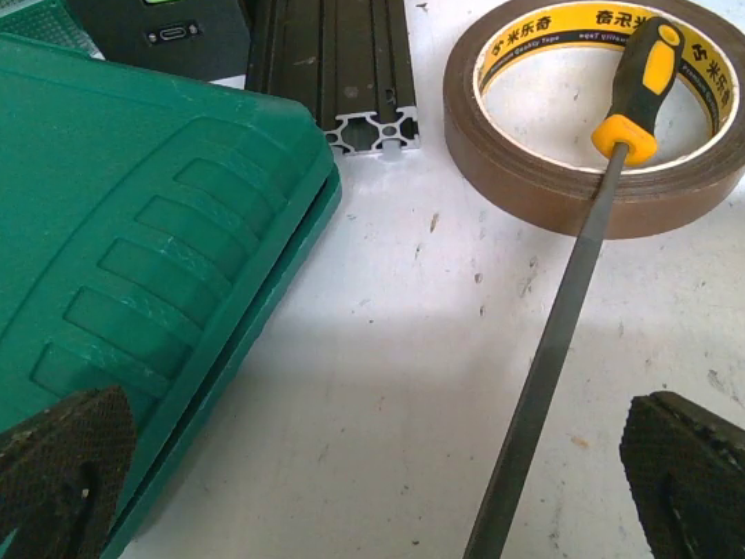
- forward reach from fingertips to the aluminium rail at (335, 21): 15.1 centimeters.
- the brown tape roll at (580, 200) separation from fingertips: 8.7 centimeters.
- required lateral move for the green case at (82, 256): Left.
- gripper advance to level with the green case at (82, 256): 3.7 centimeters.
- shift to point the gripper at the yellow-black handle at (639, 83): 7.6 centimeters right and 4.4 centimeters up.
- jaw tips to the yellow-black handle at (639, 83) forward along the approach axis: 9.1 centimeters.
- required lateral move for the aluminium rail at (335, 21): Left.
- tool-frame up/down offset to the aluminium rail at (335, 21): 5.6 centimeters up.
